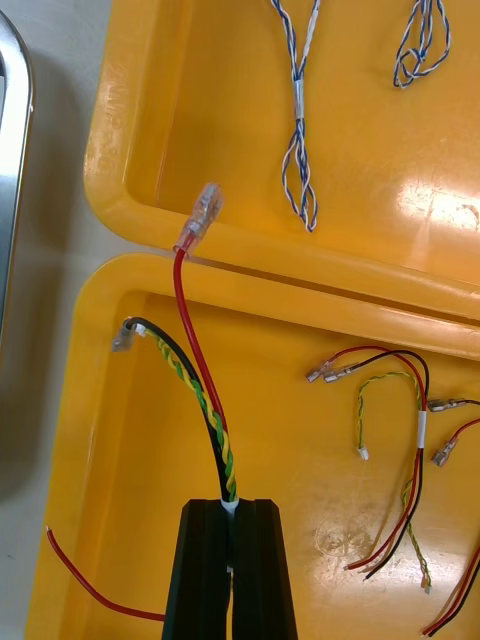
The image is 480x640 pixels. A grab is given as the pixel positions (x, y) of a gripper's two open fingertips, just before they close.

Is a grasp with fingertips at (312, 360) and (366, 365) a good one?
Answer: No

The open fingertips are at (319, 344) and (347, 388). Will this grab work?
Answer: Yes

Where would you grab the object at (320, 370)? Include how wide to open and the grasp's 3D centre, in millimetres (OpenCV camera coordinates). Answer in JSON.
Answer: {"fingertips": [[332, 337], [346, 388]], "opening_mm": 33, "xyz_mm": [63, 25, 231]}

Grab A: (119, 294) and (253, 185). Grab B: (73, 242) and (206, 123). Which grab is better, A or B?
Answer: A

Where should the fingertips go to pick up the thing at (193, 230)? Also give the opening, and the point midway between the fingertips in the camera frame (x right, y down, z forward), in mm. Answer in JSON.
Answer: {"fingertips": [[152, 223], [220, 266]], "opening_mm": 30, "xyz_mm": [-16, -28, 148]}

